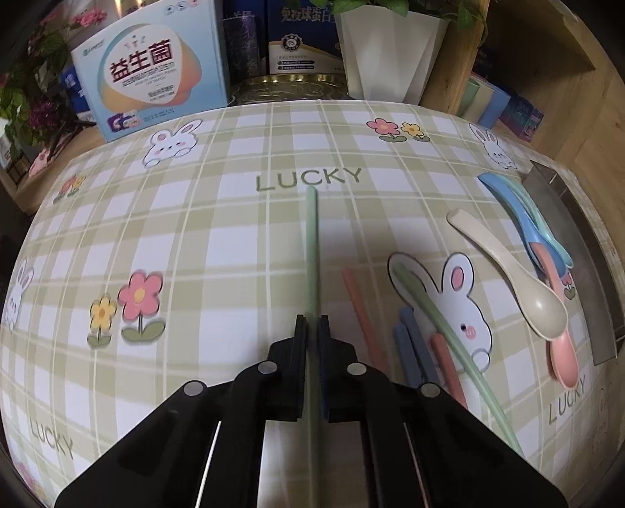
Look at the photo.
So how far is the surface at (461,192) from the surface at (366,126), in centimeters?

approx. 13.3cm

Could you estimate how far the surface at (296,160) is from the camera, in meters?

approx. 0.206m

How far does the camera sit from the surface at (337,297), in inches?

approx. 5.5in

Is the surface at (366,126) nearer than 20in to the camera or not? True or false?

true

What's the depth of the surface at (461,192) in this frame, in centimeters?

approx. 19.8cm

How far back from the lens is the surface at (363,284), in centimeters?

approx. 14.5cm

